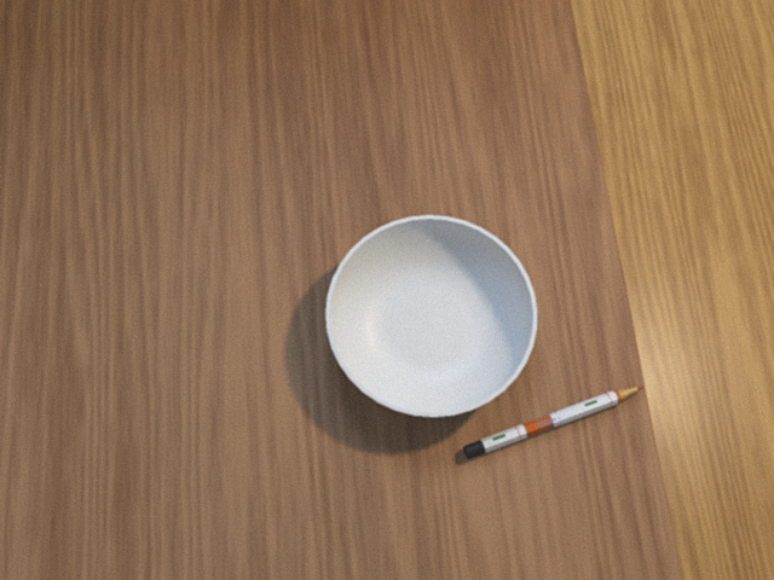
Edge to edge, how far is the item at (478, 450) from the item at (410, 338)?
roughly 0.030 m
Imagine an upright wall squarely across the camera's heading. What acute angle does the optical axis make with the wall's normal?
roughly 71 deg
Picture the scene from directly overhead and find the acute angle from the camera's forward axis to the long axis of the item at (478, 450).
roughly 70 deg
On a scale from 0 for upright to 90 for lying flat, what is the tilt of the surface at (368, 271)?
roughly 47 deg
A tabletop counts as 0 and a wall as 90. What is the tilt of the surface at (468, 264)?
roughly 36 deg
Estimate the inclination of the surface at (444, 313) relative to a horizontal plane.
roughly 0 deg
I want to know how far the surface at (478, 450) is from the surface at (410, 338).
roughly 0.101 m
